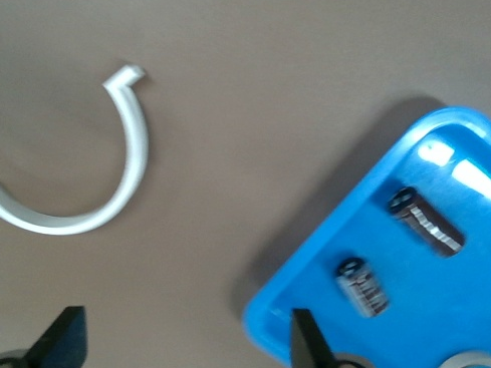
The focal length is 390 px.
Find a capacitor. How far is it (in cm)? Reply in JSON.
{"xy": [406, 206], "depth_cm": 31.2}
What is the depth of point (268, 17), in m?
0.30
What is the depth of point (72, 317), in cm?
14.2
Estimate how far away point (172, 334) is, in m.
0.40
